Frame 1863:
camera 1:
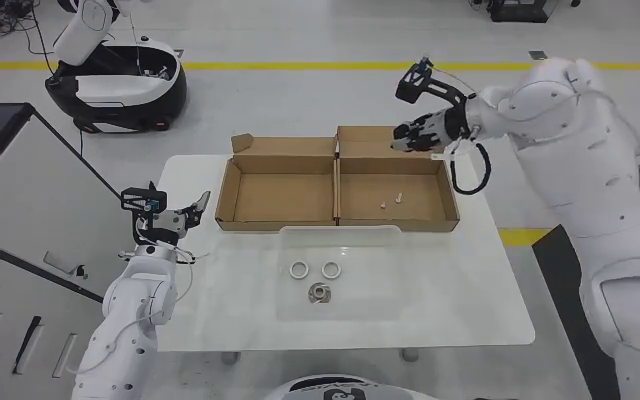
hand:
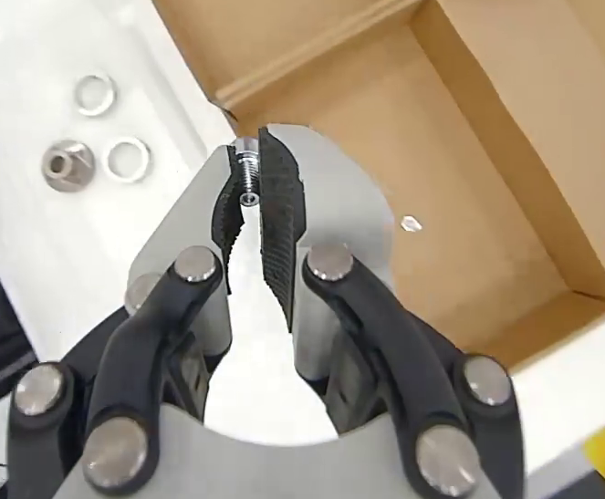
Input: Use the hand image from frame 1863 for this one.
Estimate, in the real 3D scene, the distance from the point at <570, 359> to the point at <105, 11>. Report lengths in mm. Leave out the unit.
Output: 599
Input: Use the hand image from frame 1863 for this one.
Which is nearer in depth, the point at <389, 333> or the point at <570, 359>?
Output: point at <389, 333>
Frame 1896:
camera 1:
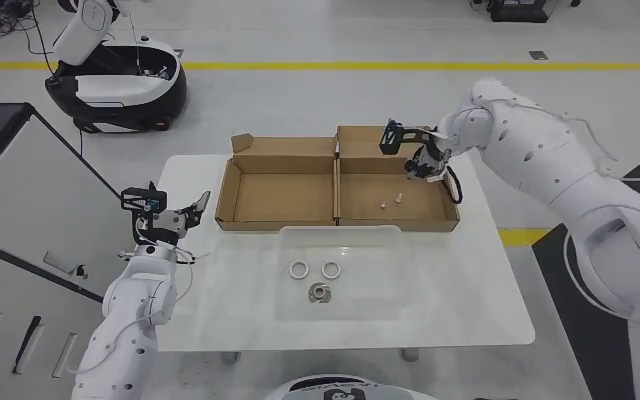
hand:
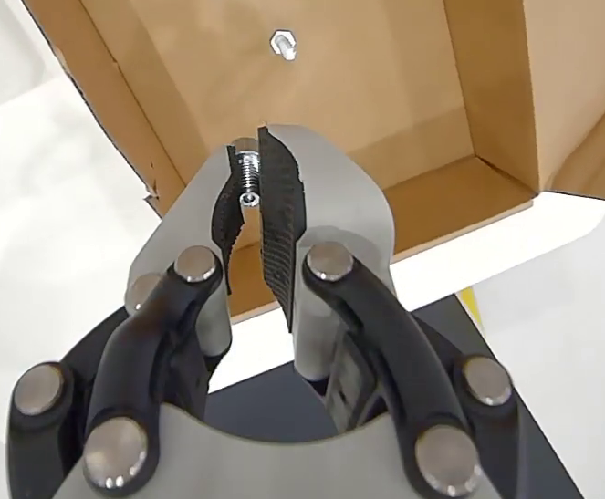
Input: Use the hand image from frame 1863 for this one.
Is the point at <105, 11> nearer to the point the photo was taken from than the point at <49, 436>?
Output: no
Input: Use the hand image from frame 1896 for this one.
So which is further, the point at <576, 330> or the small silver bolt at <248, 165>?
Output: point at <576, 330>
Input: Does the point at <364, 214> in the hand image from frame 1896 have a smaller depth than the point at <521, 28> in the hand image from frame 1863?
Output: yes
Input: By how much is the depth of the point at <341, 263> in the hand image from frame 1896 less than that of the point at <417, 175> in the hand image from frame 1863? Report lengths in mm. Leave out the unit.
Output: 350
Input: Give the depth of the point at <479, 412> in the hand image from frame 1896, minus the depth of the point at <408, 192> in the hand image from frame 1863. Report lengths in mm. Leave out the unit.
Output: -364
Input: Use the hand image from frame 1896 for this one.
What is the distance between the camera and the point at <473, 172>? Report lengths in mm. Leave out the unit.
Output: 307
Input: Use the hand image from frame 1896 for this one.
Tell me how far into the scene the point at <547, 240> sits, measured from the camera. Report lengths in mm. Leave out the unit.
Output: 387
